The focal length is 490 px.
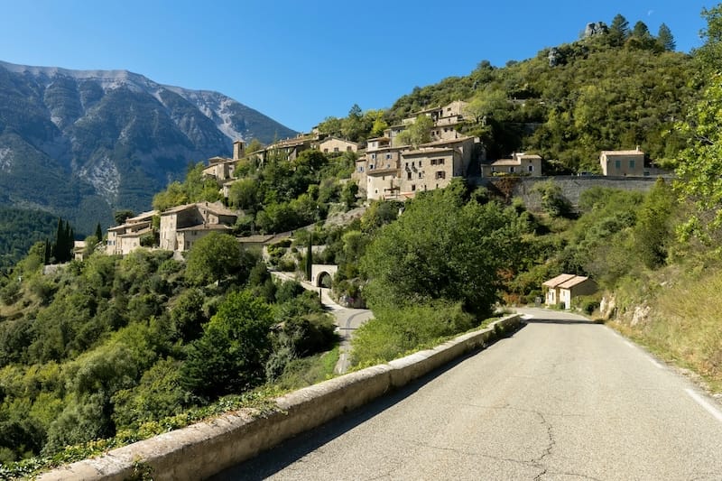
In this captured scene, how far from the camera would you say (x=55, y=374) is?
151 feet

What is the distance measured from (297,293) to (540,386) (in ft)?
164

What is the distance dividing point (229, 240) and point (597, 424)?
63.9 meters

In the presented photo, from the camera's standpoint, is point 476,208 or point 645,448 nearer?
point 645,448

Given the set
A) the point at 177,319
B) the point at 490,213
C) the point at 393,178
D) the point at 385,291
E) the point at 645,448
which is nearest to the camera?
the point at 645,448

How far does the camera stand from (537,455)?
445cm

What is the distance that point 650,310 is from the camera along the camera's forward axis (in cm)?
1973

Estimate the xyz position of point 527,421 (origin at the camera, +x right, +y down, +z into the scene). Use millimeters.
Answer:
(1913, 2084, 5582)

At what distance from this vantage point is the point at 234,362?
35844 mm

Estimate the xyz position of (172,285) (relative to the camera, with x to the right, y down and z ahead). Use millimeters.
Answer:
(-25295, 6066, 65312)

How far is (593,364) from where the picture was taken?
10430 mm

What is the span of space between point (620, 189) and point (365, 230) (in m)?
33.2

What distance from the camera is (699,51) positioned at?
19875 millimetres

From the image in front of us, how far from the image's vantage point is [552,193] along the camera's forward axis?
206 feet

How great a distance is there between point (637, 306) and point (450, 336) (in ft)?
42.0

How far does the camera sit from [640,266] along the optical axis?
85.7ft

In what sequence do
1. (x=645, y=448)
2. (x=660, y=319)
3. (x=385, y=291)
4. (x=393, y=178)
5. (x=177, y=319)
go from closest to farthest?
(x=645, y=448)
(x=660, y=319)
(x=385, y=291)
(x=177, y=319)
(x=393, y=178)

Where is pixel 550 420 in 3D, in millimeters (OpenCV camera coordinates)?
(2218, 2097, 5672)

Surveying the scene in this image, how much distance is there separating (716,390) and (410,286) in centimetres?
1462

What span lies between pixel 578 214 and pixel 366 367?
61.7 m

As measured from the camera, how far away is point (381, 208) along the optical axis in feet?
215

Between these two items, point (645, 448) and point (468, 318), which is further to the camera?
point (468, 318)

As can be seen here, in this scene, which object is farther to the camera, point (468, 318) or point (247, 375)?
point (247, 375)
